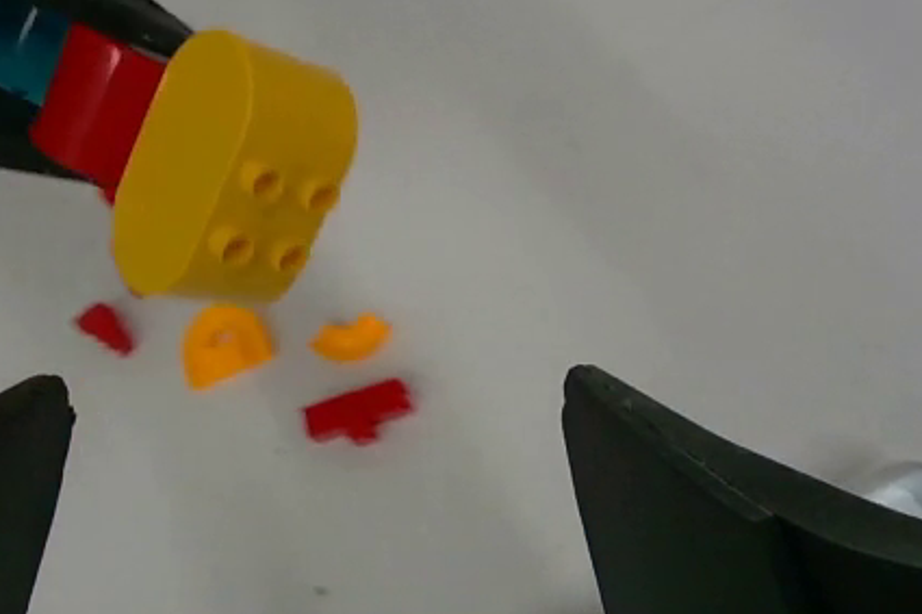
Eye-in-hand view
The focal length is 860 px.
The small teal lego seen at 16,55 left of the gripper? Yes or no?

Yes

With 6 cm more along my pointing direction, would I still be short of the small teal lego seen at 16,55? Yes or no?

Yes

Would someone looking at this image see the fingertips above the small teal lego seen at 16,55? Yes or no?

No

